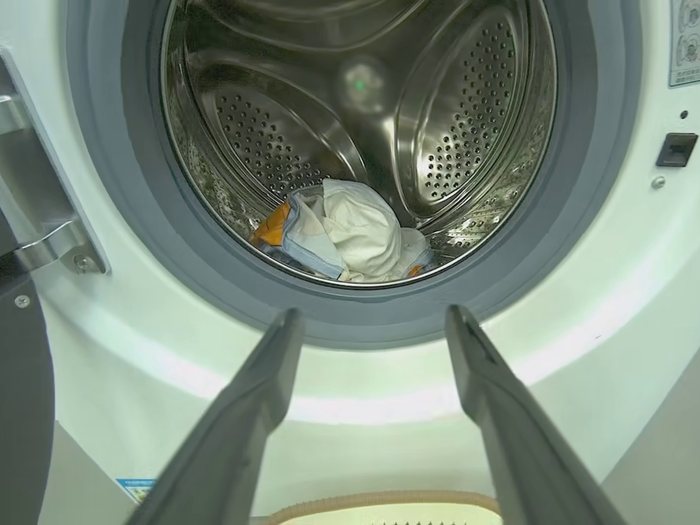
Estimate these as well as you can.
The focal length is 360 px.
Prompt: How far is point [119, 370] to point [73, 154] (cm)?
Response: 16.4 cm or so.

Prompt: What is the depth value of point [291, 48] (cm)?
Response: Roughly 46.7 cm from the viewpoint.

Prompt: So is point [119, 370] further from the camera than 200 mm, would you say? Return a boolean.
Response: true

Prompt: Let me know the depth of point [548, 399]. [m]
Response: Roughly 0.310 m from the viewpoint.

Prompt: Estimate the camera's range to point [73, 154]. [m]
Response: It's about 0.212 m away.

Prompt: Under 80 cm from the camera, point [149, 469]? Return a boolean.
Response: true

